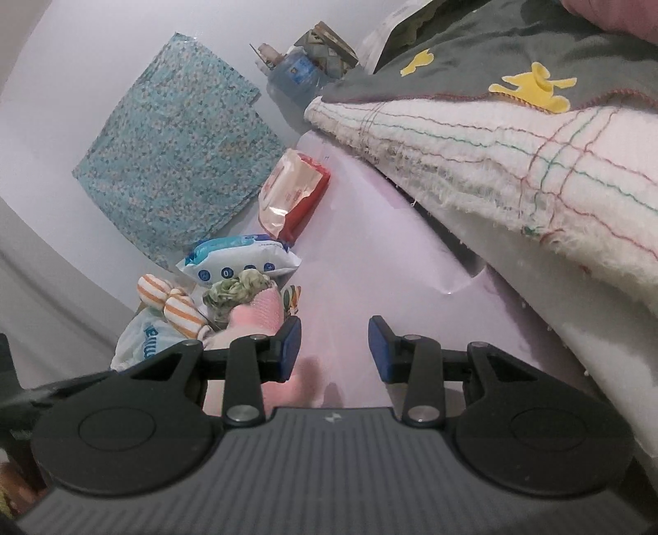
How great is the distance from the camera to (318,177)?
0.406 metres

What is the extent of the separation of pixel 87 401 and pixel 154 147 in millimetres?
2214

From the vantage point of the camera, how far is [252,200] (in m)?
2.021

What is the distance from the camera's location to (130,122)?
1.640m

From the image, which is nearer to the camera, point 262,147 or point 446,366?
point 446,366

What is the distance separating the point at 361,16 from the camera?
151.0cm

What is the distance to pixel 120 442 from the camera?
4.0cm

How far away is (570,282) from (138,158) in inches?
91.33

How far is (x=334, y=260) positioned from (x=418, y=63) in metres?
0.292

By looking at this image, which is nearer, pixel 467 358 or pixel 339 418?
pixel 339 418

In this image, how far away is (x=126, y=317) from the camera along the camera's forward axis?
1.599m

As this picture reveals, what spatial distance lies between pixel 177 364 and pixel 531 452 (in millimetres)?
93

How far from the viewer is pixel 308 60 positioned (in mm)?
1508

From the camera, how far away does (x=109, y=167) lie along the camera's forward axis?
1738 millimetres

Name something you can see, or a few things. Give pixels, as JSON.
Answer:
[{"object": "plush", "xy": [300, 385]}]

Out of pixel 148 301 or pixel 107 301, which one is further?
pixel 107 301

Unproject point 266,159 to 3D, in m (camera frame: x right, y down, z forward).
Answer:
(-0.426, -0.649, 1.911)

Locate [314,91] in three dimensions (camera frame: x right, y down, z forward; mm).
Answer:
(-102, -966, 1600)
